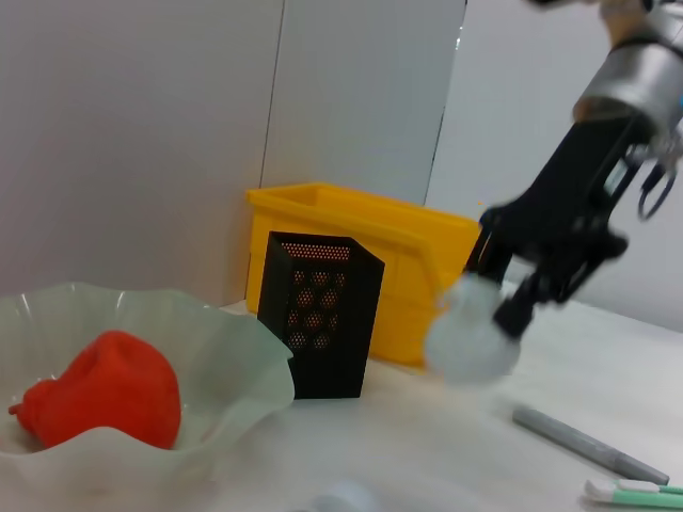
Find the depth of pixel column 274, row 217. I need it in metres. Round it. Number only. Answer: 0.60
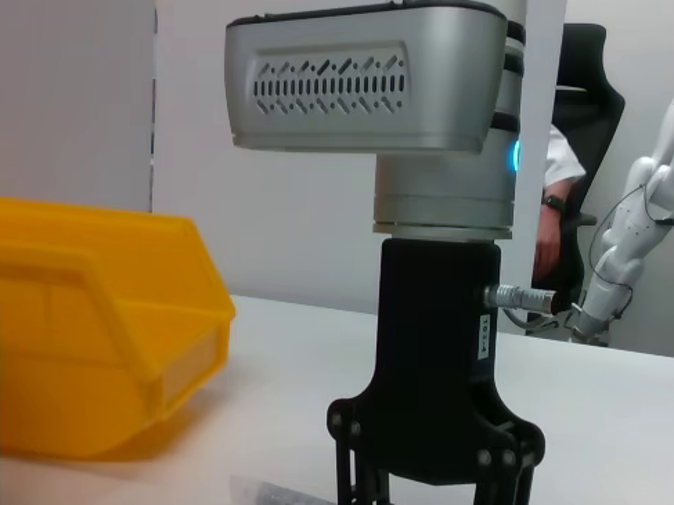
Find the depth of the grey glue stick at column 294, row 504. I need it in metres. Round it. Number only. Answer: 0.41
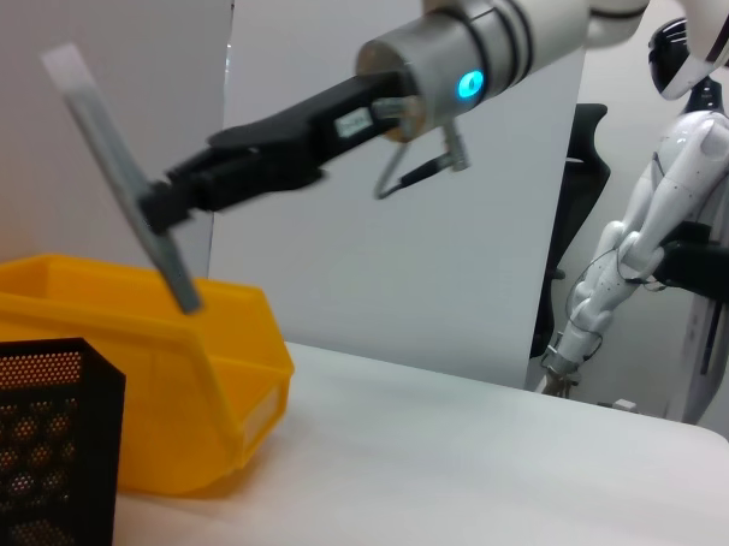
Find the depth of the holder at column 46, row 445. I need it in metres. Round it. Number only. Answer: 0.36
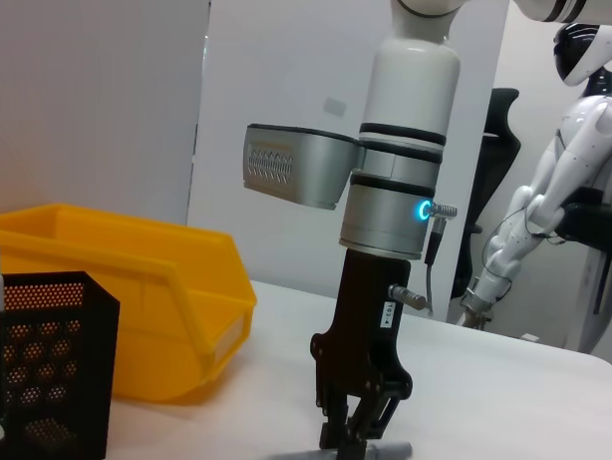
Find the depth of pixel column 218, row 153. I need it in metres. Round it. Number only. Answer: 0.89
